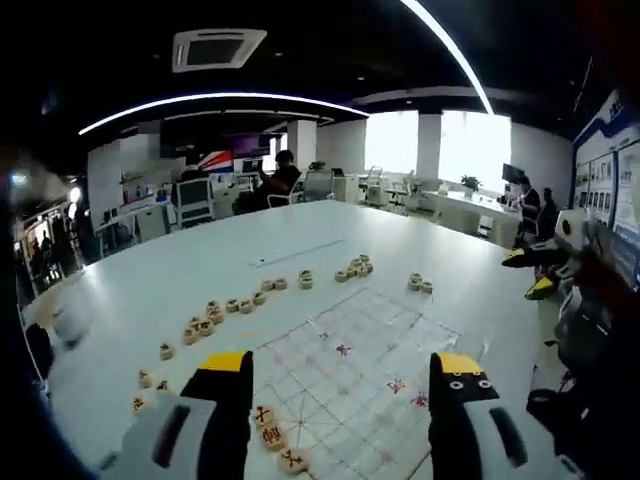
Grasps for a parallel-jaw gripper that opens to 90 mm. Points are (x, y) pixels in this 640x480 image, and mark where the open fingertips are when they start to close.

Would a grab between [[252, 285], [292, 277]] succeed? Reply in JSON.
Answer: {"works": false, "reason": "slips"}

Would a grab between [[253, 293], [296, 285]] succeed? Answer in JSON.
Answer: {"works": false, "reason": "slips"}

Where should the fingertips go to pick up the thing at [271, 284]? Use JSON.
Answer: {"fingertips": [[253, 289], [294, 282]]}

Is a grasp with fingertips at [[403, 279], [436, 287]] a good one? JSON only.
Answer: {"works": true}

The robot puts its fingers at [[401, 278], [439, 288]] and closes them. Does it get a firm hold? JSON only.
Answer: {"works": true}

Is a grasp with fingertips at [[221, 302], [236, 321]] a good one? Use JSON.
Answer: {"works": false, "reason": "slips"}

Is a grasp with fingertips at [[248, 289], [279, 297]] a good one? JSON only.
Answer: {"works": false, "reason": "slips"}

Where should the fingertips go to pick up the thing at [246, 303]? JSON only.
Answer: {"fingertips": [[237, 297], [248, 317]]}

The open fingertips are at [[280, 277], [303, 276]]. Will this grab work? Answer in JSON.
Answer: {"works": false, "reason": "finger_hits_object"}

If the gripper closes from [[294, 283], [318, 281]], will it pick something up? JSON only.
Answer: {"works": true}

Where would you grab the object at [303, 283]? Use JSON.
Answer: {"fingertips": [[293, 281], [317, 279]]}

